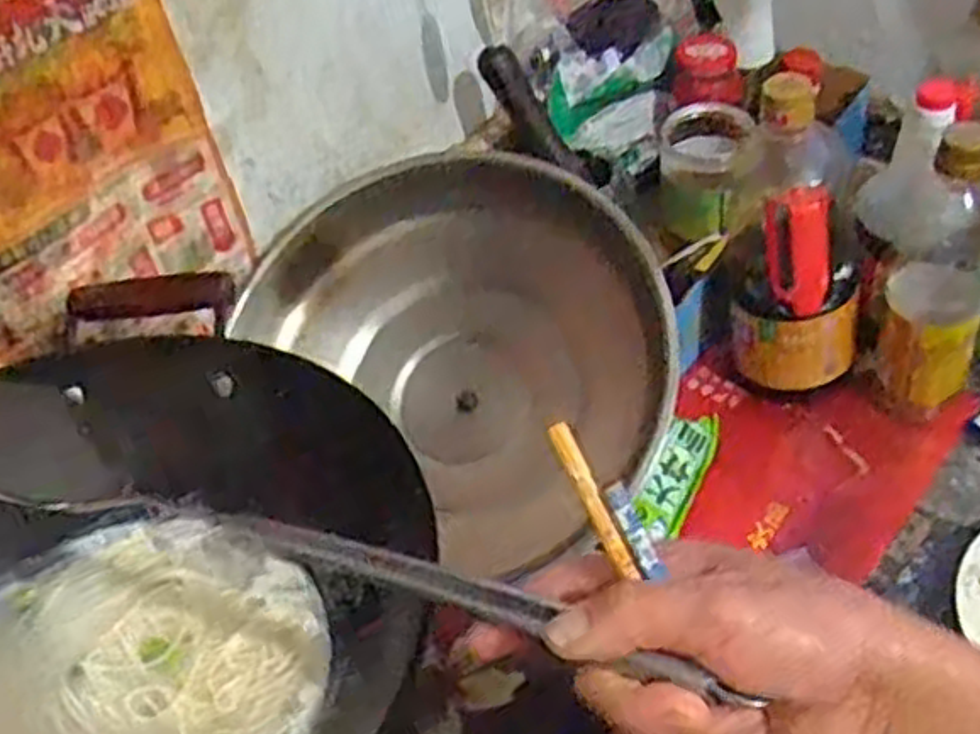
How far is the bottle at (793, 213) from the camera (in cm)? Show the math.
Edges: (793, 72), (791, 394)
Actual span ≈ 23.8 cm
Apparent span = √((793 - 791)² + (394 - 72)²) = 322 px
Focal length ≈ 1030 px
Distance = focal length · actual span / apparent span = 1030 · 23.8 / 322 = 76.1 cm
